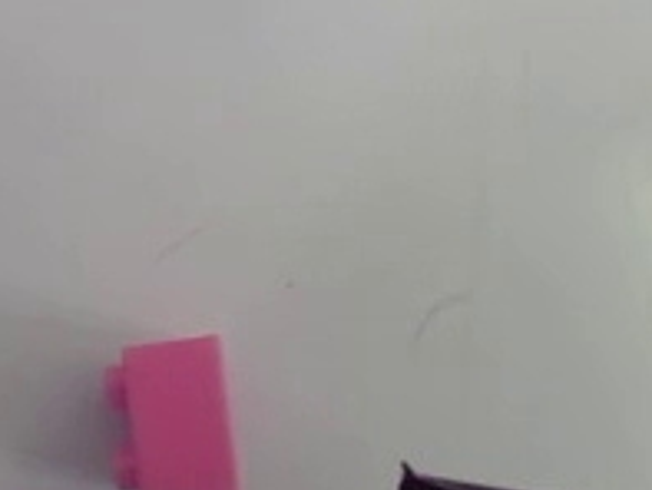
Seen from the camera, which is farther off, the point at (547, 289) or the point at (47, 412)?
point at (547, 289)

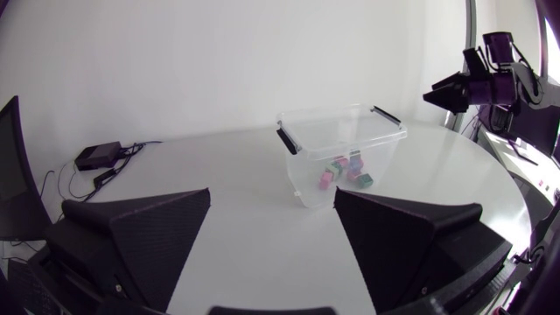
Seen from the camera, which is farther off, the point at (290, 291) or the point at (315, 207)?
point at (315, 207)

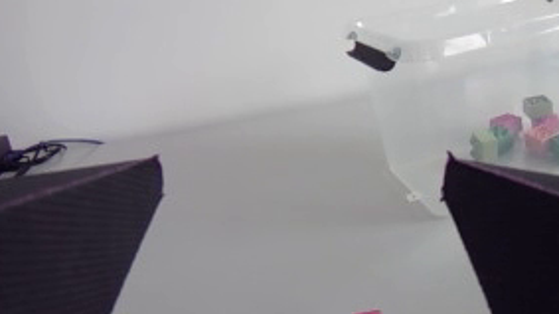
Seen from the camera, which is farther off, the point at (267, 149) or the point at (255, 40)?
point at (255, 40)

